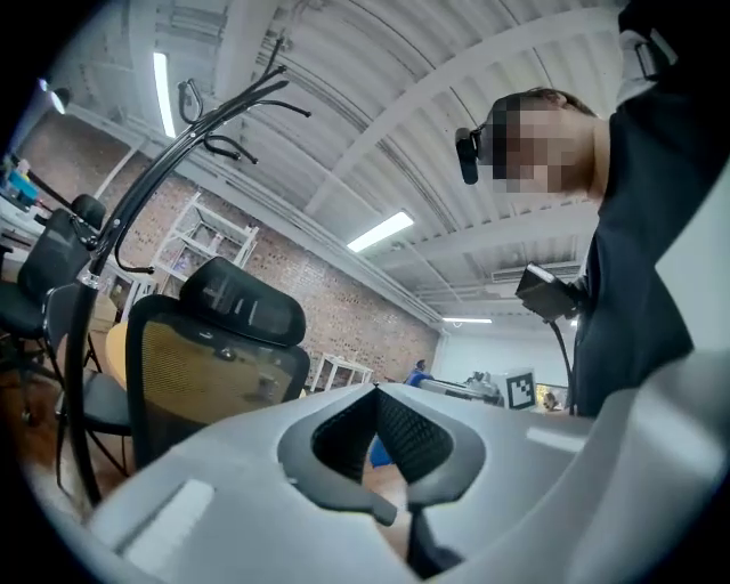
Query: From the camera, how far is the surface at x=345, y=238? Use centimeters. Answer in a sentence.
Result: The surface at x=345, y=238 sits 318.7 centimeters from the camera.
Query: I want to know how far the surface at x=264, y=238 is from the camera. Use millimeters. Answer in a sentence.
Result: From where the picture was taken, the surface at x=264, y=238 is about 2561 millimeters away.
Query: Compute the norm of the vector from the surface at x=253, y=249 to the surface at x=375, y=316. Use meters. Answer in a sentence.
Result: The 3D distance between the surface at x=253, y=249 and the surface at x=375, y=316 comes to 2.736 meters.
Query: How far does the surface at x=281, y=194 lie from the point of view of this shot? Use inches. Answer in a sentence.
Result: The range from the camera to the surface at x=281, y=194 is 103.2 inches.
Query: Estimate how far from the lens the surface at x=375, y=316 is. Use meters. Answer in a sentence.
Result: The depth of the surface at x=375, y=316 is 3.832 meters.
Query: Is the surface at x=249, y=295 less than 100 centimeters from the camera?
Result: Yes.
